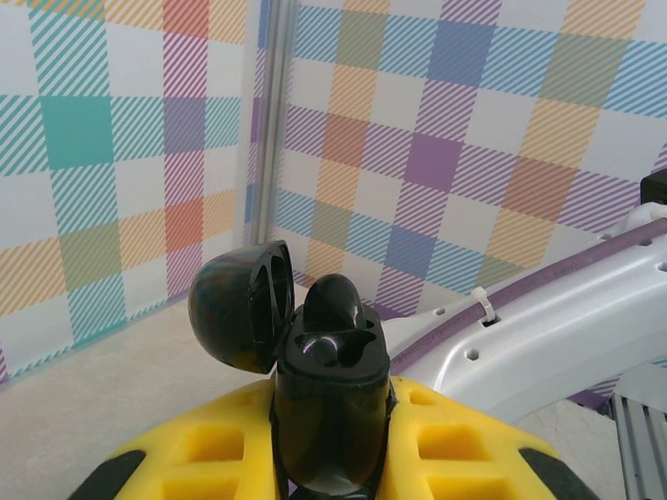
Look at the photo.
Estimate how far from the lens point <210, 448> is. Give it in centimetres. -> 6.8 centimetres.
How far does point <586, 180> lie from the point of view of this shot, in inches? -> 24.2 inches.
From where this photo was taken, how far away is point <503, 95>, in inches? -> 25.0 inches.
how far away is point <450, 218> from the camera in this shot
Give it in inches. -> 28.9 inches.
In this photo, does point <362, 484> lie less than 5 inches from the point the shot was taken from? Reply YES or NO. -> YES.
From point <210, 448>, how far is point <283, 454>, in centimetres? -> 1.2 centimetres.
